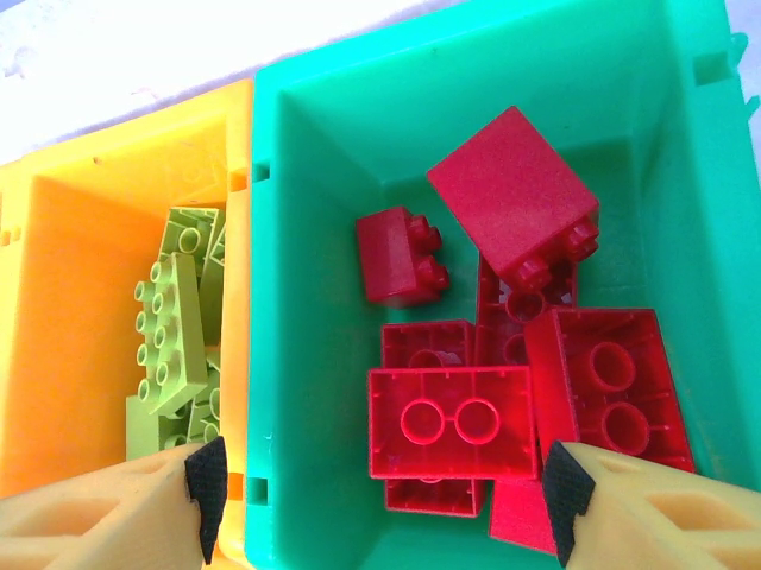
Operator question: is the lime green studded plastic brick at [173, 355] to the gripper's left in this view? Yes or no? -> yes
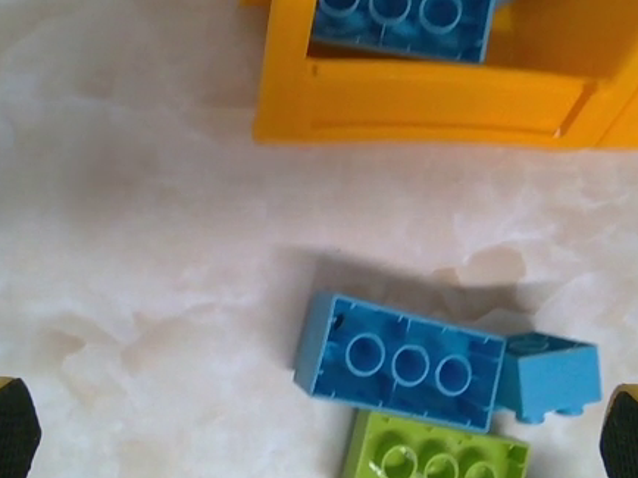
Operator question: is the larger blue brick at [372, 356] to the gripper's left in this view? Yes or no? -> no
